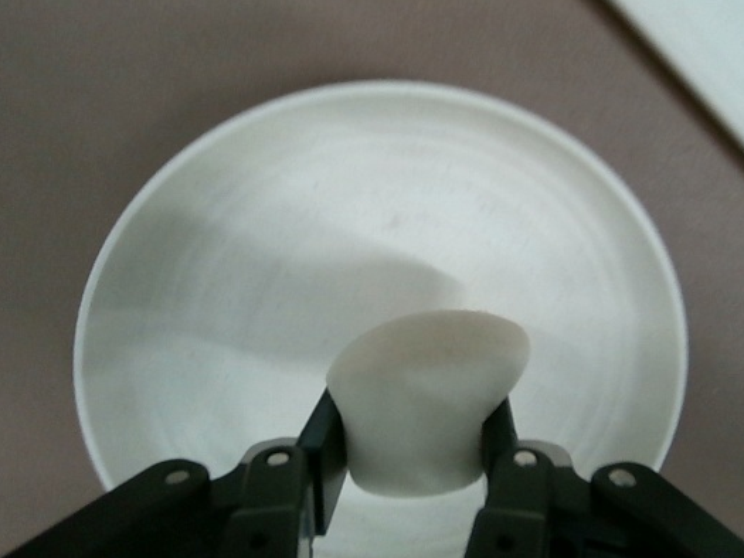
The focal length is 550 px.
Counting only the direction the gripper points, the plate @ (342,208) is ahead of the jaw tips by 2.1 cm.
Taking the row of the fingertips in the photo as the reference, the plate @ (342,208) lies above it.
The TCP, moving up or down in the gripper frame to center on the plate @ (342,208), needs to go 6.7 cm up.
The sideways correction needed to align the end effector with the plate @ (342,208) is 2.5 cm to the left.
